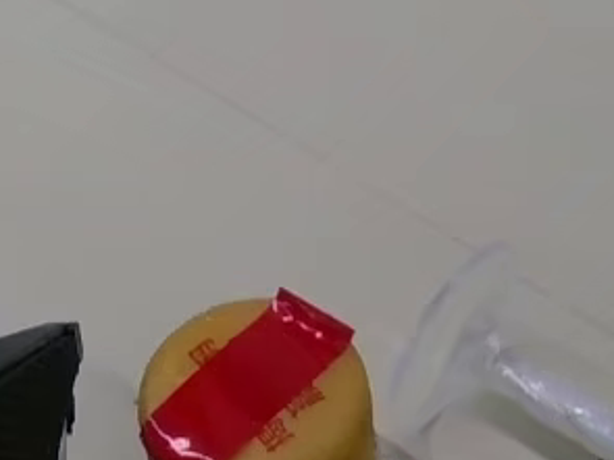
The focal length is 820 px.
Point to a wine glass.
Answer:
(510, 363)

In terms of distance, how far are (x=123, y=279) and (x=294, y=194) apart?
83 mm

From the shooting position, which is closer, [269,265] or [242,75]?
[269,265]

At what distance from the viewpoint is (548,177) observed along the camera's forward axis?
361mm

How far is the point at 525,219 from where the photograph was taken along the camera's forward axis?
0.344m

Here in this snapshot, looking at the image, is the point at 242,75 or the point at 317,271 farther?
the point at 242,75

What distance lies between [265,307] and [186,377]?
0.015 meters

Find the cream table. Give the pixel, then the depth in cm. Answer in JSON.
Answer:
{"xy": [244, 44], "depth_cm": 43.4}

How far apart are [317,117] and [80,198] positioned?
0.385 feet

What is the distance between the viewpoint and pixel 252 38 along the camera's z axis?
0.438m

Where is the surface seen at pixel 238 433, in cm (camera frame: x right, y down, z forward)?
(-0.8, 2.5, 9.8)

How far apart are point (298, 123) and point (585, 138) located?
132 mm

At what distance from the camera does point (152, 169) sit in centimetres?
36.9

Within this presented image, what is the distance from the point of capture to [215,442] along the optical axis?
98 mm

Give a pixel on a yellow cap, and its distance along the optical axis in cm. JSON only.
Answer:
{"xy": [252, 436], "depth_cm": 9.8}

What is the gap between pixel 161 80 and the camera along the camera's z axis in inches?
16.32

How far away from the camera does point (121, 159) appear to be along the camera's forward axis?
375 mm

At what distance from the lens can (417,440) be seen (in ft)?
0.900

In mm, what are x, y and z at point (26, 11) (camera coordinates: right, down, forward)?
(-160, -125, 465)
